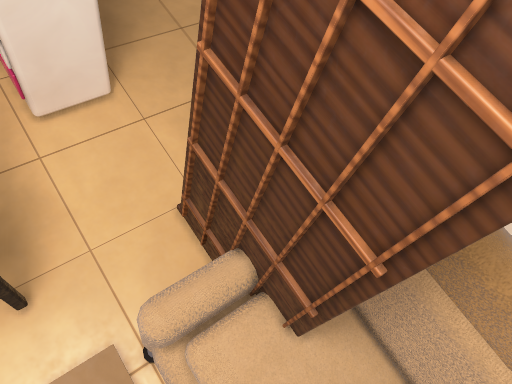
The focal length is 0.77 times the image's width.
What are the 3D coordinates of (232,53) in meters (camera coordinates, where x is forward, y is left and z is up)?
(1.021, 0.060, 0.355)

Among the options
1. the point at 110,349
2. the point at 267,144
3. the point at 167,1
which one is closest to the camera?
the point at 267,144

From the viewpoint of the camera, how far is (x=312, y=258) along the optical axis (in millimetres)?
1147

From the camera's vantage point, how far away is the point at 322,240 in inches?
41.70

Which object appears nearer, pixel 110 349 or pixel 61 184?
pixel 110 349

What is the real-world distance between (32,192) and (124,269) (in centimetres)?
62.3

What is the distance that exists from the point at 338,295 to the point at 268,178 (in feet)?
1.257

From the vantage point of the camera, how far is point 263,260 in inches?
57.43

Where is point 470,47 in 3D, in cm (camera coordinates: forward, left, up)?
(53.3, -28.7, 19.4)

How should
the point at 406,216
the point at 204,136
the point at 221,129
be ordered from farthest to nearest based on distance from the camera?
the point at 204,136
the point at 221,129
the point at 406,216

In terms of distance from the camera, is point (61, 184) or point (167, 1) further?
point (167, 1)

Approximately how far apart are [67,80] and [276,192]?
1.548 meters

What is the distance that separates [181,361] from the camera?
1515mm

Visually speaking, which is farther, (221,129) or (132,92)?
(132,92)

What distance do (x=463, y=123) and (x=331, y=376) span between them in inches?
46.51

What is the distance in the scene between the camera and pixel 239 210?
1.388 metres

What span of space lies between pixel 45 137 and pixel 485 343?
2.209 metres

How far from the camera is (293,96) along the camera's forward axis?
892mm

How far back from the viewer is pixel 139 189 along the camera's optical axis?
213.9 centimetres

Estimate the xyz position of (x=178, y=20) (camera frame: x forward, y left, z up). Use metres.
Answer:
(2.822, 0.550, 1.216)

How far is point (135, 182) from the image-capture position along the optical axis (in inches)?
84.78

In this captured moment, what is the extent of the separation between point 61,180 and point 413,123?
6.236ft

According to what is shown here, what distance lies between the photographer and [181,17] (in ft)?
9.327
